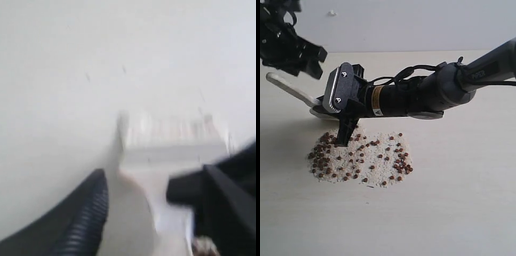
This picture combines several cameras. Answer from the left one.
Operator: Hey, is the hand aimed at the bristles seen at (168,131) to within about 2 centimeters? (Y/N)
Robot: N
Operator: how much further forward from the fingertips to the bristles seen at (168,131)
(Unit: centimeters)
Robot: 14.4 centimeters along the approach axis.
